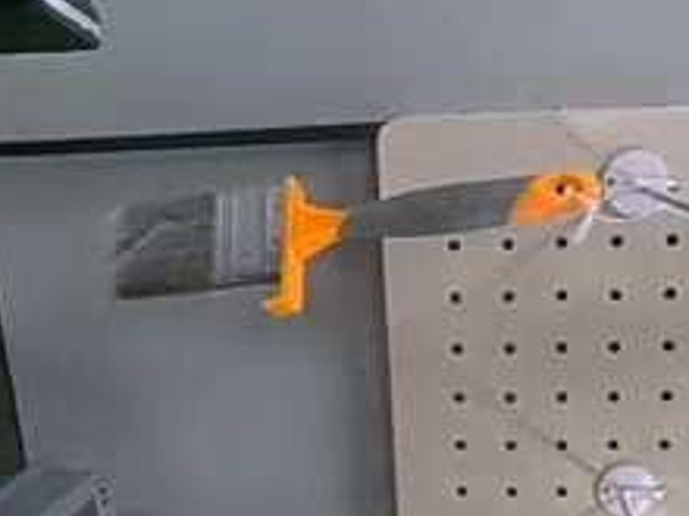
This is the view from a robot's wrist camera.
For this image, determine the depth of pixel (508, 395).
37.2 cm
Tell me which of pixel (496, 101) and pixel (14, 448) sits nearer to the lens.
pixel (496, 101)
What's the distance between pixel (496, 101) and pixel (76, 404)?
33.1 cm
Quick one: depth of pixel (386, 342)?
41.3 cm
